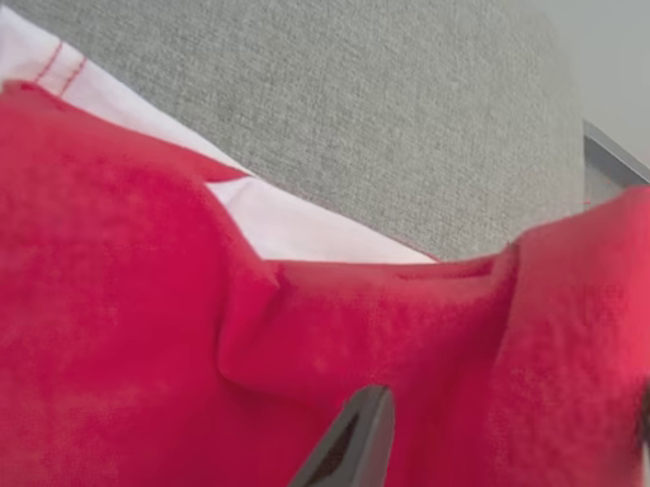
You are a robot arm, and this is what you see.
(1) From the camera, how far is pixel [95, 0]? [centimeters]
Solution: roughly 18.8cm
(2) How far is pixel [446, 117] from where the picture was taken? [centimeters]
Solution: roughly 23.6cm
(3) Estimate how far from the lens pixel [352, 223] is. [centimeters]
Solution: roughly 18.4cm
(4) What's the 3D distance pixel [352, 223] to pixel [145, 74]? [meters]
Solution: roughly 0.064m
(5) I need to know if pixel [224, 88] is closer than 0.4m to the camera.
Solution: yes
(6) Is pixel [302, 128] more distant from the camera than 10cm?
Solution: yes
